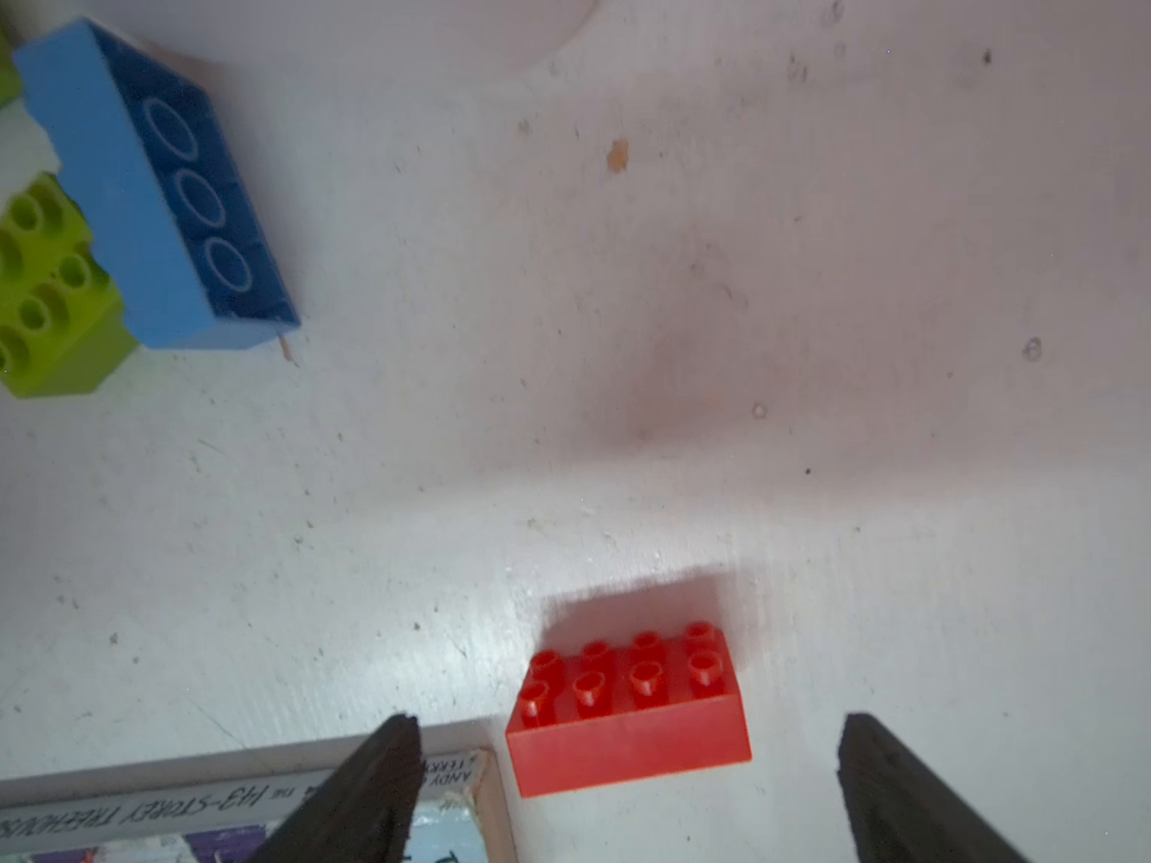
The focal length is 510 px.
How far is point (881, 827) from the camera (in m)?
0.083
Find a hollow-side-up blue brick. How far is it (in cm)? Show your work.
Position in the image: (150, 178)
Opposite edges: (86, 218), (230, 155)
Apparent size = √((230 − 86)² + (218 − 155)²) = 157 px
Actual size ≈ 3.8 cm
Depth = focal length × actual size / apparent size = 510 × 3.8 / 157 = 12.3 cm
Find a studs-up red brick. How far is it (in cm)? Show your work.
Position in the image: (625, 714)
Opposite edges: (506, 729), (738, 688)
Apparent size = √((738 − 506)² + (729 − 688)²) = 236 px
Actual size ≈ 6.4 cm
Depth = focal length × actual size / apparent size = 510 × 6.4 / 236 = 13.8 cm
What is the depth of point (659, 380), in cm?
14.9
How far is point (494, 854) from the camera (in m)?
0.162
